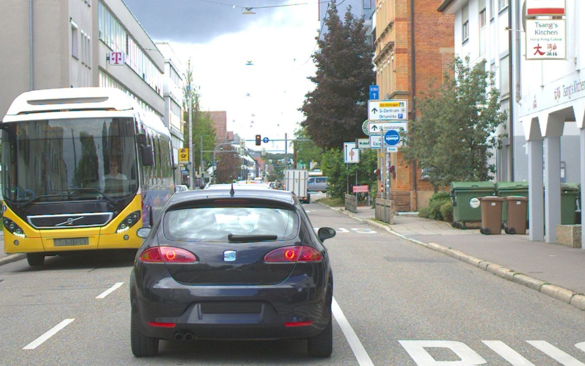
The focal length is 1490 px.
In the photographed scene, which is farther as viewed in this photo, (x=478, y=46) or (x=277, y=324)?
(x=478, y=46)

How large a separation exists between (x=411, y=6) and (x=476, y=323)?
5026 cm

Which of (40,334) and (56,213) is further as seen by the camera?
(56,213)

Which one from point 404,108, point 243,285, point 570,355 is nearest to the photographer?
point 243,285

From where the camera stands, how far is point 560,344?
1417 centimetres

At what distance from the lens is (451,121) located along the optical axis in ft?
155

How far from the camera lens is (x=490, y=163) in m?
47.4

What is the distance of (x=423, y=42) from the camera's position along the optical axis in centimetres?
6549

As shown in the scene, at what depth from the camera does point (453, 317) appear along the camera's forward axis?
16.7 m

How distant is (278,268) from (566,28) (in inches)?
743

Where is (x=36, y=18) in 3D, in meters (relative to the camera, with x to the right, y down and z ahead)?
(-9.84, -6.27, 57.06)

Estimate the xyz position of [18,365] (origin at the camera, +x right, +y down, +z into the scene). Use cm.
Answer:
(-234, 155, 1264)

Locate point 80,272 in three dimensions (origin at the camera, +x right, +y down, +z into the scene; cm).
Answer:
(-369, 154, 2581)

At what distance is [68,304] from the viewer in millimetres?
18927

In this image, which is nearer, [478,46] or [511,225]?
[511,225]

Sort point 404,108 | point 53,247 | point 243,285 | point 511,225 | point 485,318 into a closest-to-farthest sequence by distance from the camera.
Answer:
point 243,285 → point 485,318 → point 53,247 → point 511,225 → point 404,108

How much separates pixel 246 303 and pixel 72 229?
15908 millimetres

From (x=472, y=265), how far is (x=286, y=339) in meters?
15.4

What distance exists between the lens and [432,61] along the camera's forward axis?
6547 centimetres

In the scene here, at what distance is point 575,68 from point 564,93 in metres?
1.34

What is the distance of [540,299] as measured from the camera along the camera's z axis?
1953 cm

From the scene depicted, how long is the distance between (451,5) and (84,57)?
16445 millimetres

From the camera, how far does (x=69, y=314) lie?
57.6ft
